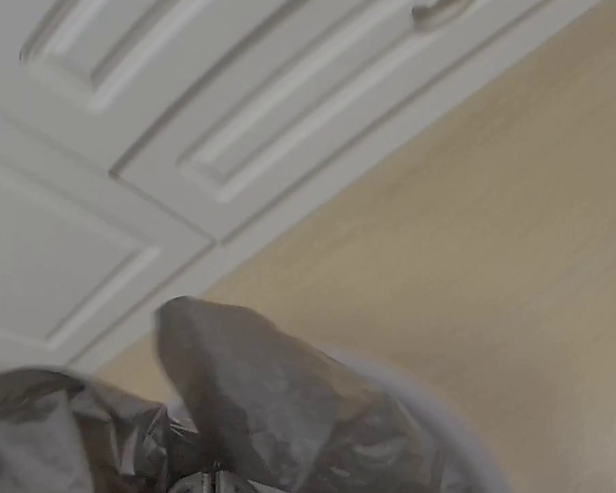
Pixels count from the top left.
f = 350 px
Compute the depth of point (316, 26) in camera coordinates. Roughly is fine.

317 millimetres

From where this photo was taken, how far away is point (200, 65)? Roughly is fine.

288 millimetres

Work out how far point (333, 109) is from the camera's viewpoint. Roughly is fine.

395 millimetres

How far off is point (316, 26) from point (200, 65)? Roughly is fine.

117 millimetres

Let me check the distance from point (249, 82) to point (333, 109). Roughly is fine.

106 millimetres

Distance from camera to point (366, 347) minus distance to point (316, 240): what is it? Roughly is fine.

-95 millimetres

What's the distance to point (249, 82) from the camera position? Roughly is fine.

329 millimetres

